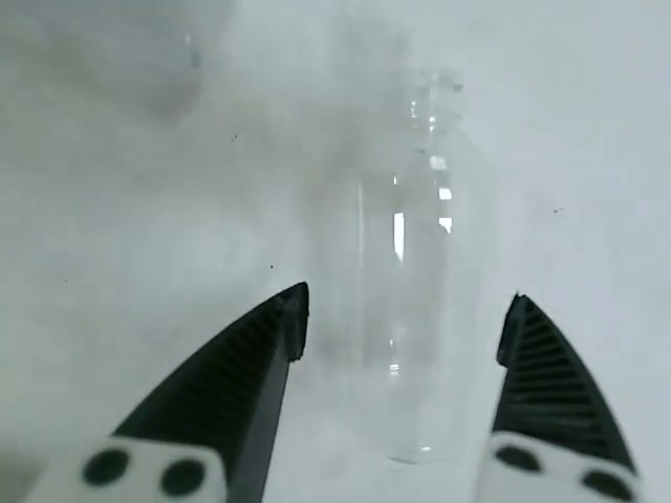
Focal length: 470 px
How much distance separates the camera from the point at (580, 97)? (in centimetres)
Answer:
approximately 14.4 cm
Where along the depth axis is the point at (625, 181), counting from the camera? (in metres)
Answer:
approximately 0.153 m
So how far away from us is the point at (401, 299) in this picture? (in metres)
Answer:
approximately 0.170 m
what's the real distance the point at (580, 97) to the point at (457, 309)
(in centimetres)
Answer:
approximately 7.9 cm
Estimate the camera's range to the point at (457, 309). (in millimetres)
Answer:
approximately 171 mm
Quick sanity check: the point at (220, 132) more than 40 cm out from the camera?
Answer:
no
